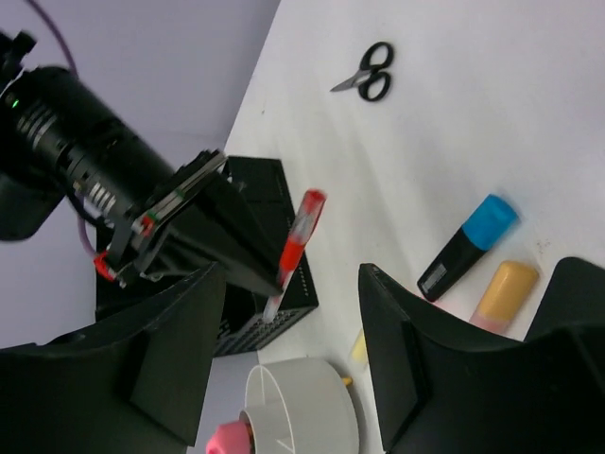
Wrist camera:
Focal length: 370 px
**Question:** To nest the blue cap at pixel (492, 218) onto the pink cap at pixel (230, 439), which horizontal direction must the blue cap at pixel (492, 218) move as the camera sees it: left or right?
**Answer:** Left

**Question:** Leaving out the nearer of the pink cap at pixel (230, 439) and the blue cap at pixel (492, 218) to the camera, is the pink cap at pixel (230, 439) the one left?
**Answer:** Yes

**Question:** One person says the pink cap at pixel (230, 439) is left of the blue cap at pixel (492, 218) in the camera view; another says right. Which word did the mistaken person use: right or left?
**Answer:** Right

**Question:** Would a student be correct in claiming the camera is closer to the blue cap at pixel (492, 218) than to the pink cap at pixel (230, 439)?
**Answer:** Yes

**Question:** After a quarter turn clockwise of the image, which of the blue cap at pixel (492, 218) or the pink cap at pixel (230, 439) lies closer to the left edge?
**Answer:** The pink cap

